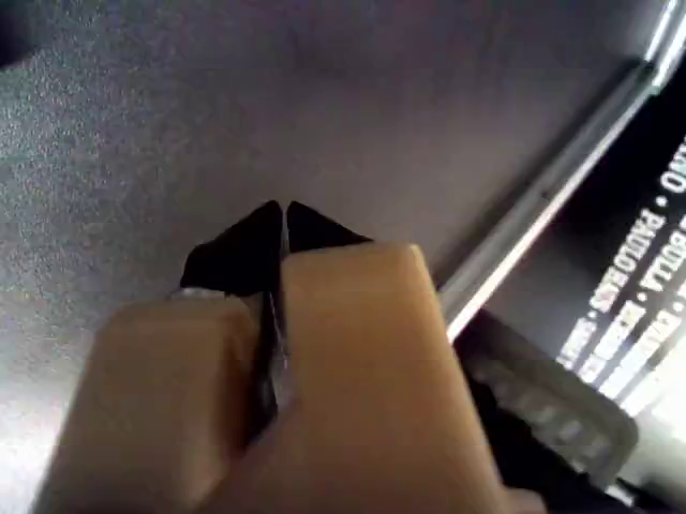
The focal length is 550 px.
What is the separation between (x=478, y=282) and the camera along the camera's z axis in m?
0.494
